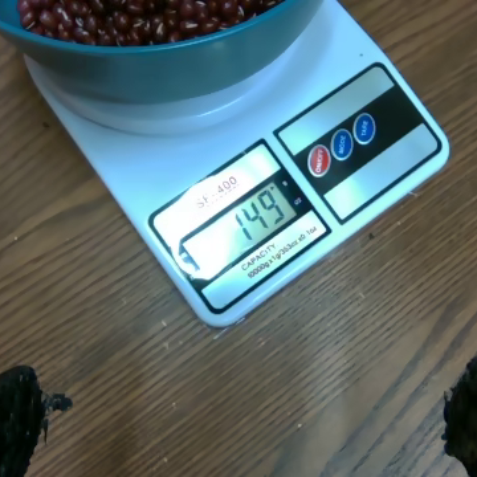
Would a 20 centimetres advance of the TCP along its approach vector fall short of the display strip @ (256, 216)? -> no
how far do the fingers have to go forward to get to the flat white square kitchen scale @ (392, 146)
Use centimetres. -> 14.1
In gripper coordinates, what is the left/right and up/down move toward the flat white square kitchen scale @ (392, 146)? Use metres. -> right by 0.069, up by 0.020
